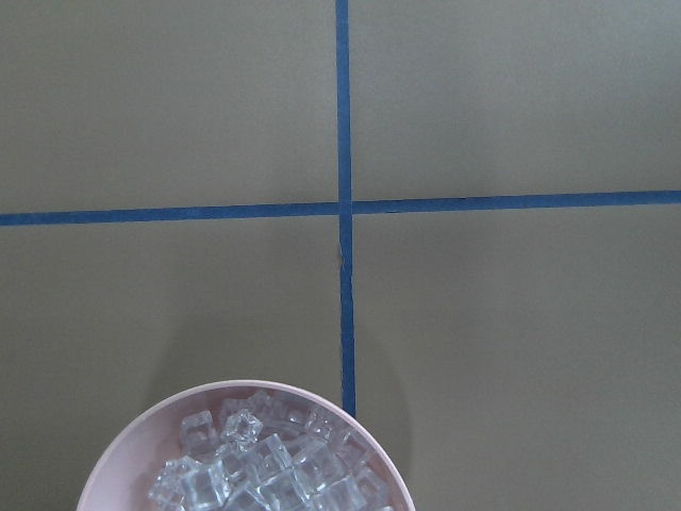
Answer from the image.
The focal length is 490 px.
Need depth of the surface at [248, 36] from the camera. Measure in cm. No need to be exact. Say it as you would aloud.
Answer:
Forty centimetres.
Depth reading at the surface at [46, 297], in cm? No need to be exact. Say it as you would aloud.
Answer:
Thirty-nine centimetres.
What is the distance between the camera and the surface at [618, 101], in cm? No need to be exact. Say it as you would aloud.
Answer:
Thirty-eight centimetres.
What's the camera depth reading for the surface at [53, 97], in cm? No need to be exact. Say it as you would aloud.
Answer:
Forty-one centimetres.
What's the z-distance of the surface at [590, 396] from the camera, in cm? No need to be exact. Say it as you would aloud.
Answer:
Thirty-six centimetres.
